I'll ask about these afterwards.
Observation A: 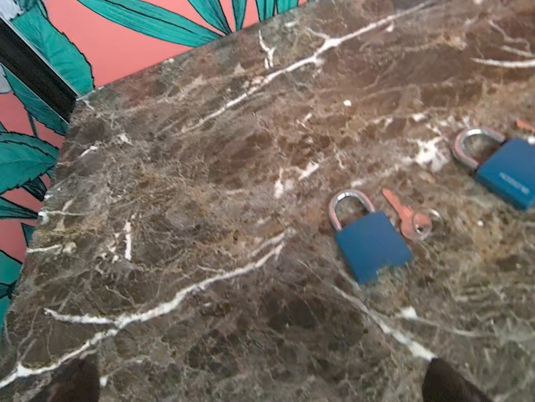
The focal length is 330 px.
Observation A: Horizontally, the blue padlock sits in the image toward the right.
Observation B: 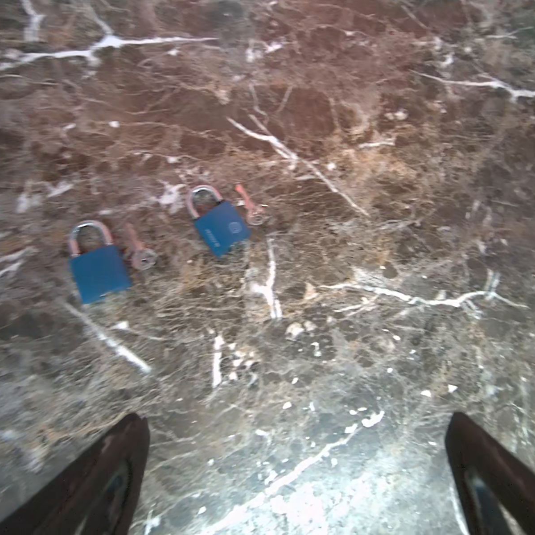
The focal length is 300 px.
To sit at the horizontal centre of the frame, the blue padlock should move right.
